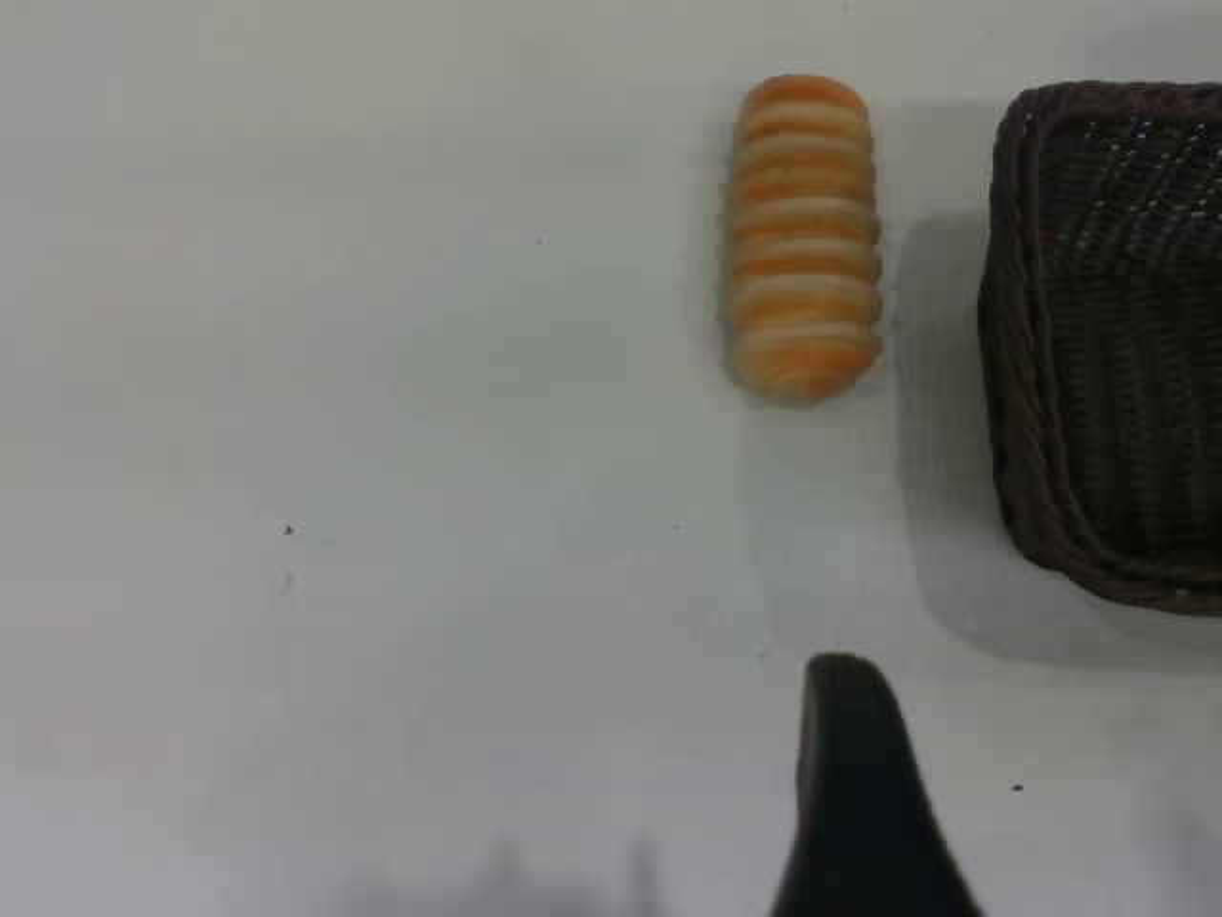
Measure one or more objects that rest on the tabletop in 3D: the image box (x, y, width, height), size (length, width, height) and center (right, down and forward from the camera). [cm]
- bread loaf: [726, 76, 156, 325]; [13.9, 6.0, 3.9]; [8.0, -9.1, 49.9] cm

